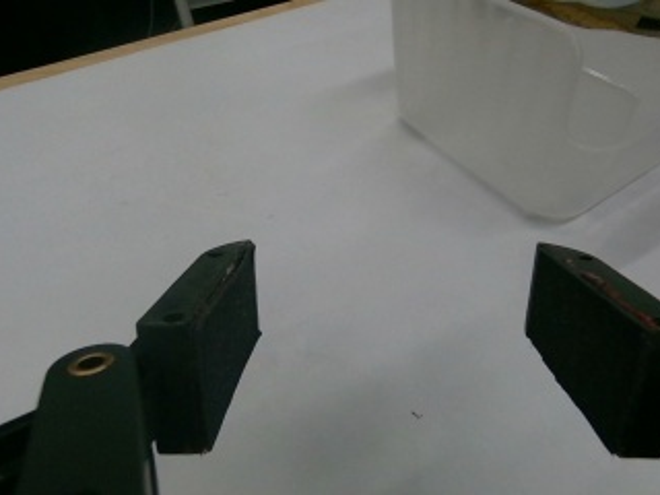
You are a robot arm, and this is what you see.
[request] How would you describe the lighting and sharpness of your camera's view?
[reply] Dim lighting, slightly soft and grainy
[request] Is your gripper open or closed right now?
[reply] Open, jaws wide apart
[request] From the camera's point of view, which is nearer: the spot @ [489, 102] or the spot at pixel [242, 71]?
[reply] the spot @ [489, 102]
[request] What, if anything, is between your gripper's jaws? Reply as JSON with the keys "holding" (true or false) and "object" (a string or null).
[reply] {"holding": false, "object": null}
